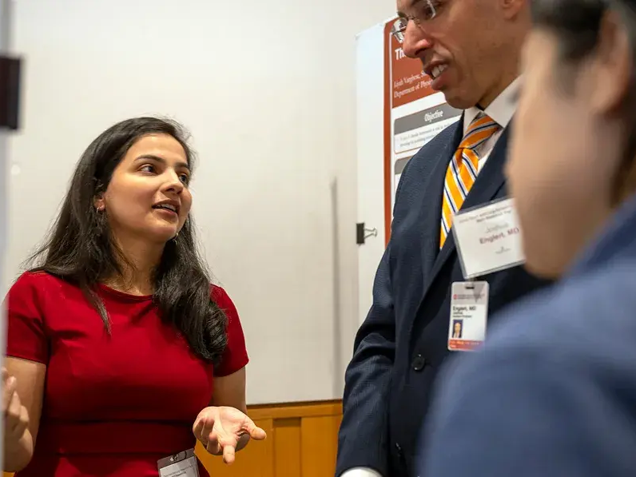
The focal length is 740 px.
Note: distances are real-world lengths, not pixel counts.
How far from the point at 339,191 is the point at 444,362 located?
2008 mm

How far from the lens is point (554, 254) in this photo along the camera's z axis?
59cm

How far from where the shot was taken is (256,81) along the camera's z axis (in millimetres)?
2978

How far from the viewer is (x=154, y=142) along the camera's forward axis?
6.74 feet

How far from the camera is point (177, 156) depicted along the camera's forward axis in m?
2.08

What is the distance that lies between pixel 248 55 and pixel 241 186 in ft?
1.77

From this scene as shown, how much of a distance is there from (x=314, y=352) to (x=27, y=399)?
1.50 metres

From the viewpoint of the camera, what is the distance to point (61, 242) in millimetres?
1976

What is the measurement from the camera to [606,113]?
1.69 feet

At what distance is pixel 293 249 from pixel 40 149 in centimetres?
105

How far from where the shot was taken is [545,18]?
0.59m

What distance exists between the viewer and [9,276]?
244 centimetres

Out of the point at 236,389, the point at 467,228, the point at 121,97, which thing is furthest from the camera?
the point at 121,97

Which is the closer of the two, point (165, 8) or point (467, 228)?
point (467, 228)

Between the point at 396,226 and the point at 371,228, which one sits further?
the point at 371,228

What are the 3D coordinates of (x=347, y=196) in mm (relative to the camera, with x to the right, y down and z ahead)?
(127, -176, 3135)

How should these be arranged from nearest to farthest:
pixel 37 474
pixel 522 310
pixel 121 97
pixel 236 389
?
pixel 522 310
pixel 37 474
pixel 236 389
pixel 121 97

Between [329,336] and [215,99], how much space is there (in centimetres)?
106

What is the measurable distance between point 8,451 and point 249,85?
1.98 meters

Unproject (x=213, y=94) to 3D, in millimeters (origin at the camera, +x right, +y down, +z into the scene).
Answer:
(-408, -563, 2873)

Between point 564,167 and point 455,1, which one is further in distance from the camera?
point 455,1

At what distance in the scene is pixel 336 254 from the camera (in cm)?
309

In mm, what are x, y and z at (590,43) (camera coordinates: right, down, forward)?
(197, -141, 540)
